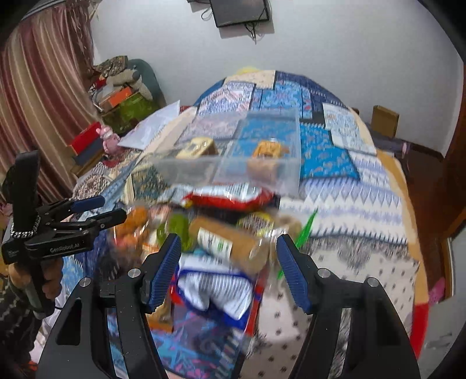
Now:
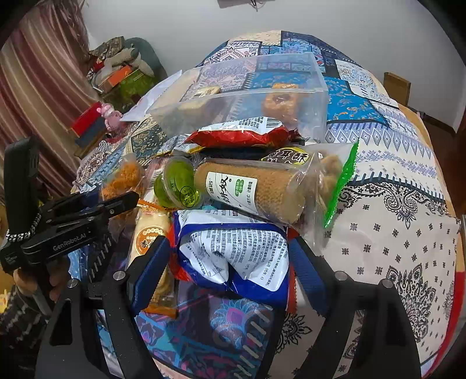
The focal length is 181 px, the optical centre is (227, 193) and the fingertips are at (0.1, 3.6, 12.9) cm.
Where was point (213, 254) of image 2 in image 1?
[199, 291]
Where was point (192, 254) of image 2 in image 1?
[186, 288]
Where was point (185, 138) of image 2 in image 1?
[182, 194]
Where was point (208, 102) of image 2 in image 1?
[202, 158]
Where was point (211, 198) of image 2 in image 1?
[201, 247]
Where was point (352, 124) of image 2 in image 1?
[325, 181]
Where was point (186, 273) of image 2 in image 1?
[181, 300]
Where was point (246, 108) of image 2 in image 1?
[233, 163]
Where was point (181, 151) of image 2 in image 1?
[178, 204]
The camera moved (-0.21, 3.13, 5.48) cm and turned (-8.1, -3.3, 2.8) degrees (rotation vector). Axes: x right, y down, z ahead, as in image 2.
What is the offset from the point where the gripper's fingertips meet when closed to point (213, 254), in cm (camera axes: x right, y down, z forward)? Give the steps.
Same point in image 1: (199, 291)
Lens distortion: too large to triangulate
Estimated depth ≈ 10.3 cm
Right of the camera ≈ -0.9 cm
Down from the camera ≈ 3.6 cm
From the fingertips = (right, down, depth) - fingertips = (-0.9, 3.6, 10.3) - (0.1, 3.6, 12.9) = (-1.0, 0.0, -2.6) cm
Would the fingertips close on that exact spot? maybe
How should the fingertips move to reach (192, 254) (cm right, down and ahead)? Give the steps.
Same point in image 1: (186, 288)
Lens distortion: too large to triangulate
Estimated depth ≈ 11.1 cm
Right of the camera ≈ -2.2 cm
Down from the camera ≈ 3.9 cm
From the fingertips = (right, down, depth) - fingertips = (-2.2, 3.9, 11.1) - (0.1, 3.6, 12.9) = (-2.3, 0.3, -1.8) cm
Would the fingertips close on that exact spot? maybe
